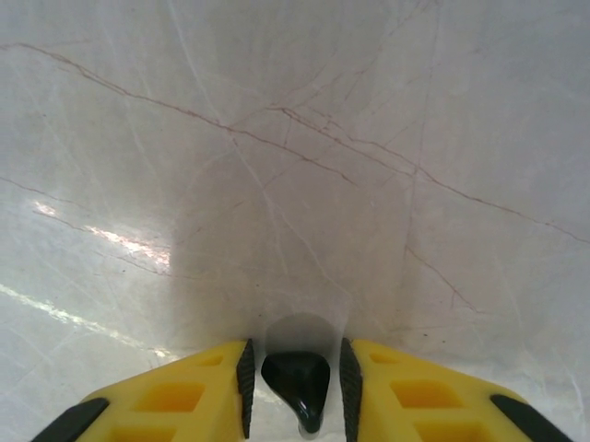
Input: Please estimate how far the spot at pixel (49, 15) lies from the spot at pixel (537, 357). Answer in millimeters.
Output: Approximately 130 millimeters.
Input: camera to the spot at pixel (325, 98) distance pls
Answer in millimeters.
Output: Approximately 66 millimeters.
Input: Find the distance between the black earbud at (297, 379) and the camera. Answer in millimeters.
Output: Approximately 86 millimeters.
